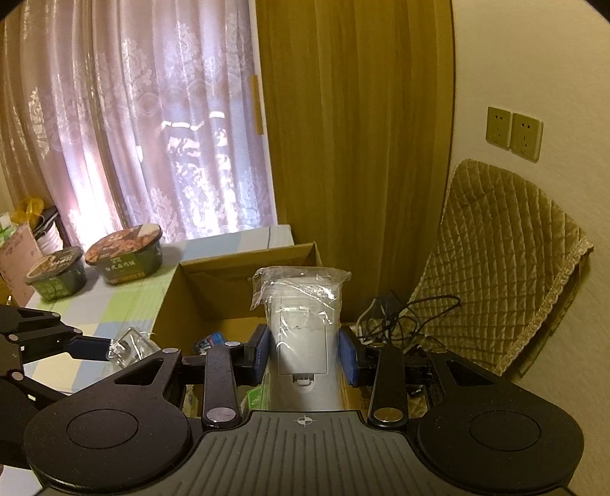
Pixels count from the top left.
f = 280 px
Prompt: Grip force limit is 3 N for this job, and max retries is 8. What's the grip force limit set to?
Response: 3 N

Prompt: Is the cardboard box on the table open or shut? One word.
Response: Open

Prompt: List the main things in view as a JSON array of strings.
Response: ["curtain", "wooden panel", "cardboard box", "plastic-wrapped white item", "lidded tubs", "checked tablecloth", "quilted chair", "black cables", "wall plates", "black robot gripper"]

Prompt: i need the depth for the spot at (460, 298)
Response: 63.9 centimeters.

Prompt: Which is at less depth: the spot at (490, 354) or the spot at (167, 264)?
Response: The spot at (490, 354).

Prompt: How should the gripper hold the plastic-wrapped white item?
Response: Gently by its sides, without tearing the wrap

